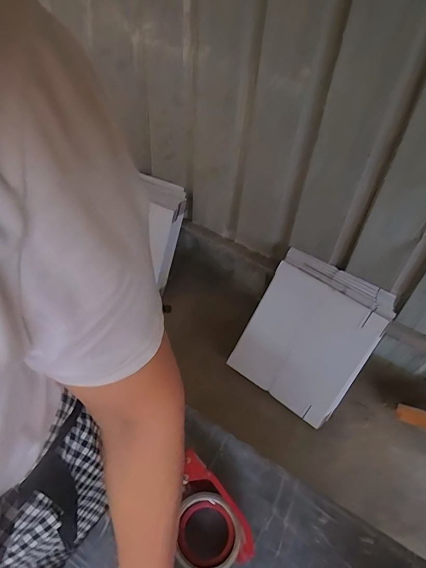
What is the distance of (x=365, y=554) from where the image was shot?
1.683 ft

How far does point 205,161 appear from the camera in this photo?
4.726 feet

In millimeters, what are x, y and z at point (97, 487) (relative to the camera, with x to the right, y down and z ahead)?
(-138, 243, 458)

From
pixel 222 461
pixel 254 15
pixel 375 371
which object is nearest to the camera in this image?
pixel 222 461

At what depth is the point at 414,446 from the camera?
1241 millimetres

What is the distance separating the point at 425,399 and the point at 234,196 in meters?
0.96

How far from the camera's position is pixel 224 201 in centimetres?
146.2

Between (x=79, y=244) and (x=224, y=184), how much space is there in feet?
4.33

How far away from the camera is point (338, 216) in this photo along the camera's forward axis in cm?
140.8

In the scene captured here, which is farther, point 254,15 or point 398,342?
point 398,342

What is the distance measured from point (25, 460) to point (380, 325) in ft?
3.56

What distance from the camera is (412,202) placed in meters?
1.09

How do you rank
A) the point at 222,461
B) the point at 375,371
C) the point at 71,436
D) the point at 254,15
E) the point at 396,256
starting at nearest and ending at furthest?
1. the point at 71,436
2. the point at 222,461
3. the point at 254,15
4. the point at 396,256
5. the point at 375,371

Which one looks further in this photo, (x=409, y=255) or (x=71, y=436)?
(x=409, y=255)

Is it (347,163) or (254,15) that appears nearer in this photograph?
(254,15)

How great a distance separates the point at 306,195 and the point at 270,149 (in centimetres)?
29.8

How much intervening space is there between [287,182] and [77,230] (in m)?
1.25

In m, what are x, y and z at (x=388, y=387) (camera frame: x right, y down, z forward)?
(0.608, 0.358, 1.329)

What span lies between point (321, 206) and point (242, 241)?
329mm

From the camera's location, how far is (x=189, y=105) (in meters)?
1.37

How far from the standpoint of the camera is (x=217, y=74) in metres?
1.25

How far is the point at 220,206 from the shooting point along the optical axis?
4.848 feet

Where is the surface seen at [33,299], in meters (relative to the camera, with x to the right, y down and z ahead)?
(-0.078, 0.007, 0.167)
